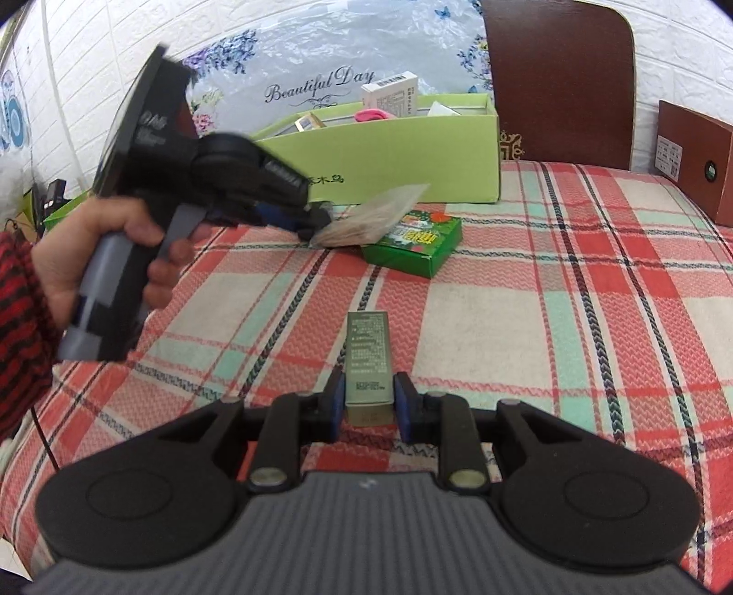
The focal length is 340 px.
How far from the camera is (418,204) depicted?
33.1 cm

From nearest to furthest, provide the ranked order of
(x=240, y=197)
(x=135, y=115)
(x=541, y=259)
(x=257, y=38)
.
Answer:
(x=135, y=115)
(x=240, y=197)
(x=541, y=259)
(x=257, y=38)

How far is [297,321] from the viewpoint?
0.752 feet

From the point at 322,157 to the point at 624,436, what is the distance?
340 mm

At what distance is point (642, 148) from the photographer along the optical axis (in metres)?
0.339

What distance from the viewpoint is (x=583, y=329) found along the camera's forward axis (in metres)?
0.180

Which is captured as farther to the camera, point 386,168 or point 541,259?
point 386,168

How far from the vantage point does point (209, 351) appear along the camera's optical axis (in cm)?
21.9

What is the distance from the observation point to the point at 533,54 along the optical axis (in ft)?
1.025

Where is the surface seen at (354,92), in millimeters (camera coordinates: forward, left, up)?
(413, 17, 283)

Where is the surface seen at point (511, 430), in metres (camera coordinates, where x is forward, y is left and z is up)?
(0.074, -0.036, -0.033)

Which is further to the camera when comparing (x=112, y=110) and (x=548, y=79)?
(x=112, y=110)

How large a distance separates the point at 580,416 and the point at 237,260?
0.305 meters

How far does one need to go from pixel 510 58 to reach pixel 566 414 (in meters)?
0.415

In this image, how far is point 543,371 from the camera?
6.54 inches

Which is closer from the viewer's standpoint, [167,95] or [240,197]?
[167,95]

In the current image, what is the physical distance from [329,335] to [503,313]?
4.39 inches

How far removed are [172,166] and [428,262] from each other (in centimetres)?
17.3

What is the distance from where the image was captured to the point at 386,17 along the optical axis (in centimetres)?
33.2

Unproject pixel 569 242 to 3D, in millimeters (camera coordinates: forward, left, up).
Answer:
(250, -173, 45)

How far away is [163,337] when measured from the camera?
242 mm

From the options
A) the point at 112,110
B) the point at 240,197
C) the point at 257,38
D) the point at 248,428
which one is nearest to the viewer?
the point at 248,428

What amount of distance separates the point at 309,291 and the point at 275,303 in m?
0.027
